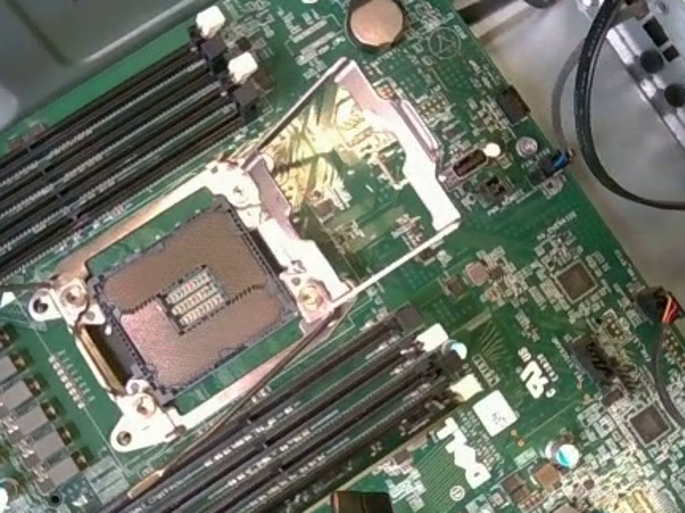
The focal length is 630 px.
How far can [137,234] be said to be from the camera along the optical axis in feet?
0.738

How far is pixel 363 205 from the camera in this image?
0.234 metres

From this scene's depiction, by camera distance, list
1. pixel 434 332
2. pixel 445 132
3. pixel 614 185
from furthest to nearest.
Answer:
1. pixel 445 132
2. pixel 434 332
3. pixel 614 185

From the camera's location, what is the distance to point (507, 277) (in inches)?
9.25

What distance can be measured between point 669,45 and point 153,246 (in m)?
0.213

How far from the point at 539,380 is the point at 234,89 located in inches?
6.00

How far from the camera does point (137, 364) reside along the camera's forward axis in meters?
0.217

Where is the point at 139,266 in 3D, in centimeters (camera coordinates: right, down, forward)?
(-7.4, 0.3, 22.3)

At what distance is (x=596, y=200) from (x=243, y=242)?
14.2 centimetres

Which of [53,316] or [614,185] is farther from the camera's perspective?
[53,316]

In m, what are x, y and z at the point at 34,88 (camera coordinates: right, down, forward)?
(-0.110, -0.060, 0.218)

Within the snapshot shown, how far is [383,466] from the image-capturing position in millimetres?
223

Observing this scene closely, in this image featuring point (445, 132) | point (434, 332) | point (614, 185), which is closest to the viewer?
point (614, 185)

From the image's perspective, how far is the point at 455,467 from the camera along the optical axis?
0.226 metres

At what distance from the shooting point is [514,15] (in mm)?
265

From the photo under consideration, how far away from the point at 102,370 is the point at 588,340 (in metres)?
0.173

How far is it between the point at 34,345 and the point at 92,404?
0.099 ft

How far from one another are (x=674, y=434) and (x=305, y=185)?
0.540 ft

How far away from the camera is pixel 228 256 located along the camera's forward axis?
0.225m

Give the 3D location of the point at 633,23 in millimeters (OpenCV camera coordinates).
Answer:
(118, -95, 261)

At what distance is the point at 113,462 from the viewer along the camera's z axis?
0.708ft

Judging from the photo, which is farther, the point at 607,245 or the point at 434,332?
the point at 607,245
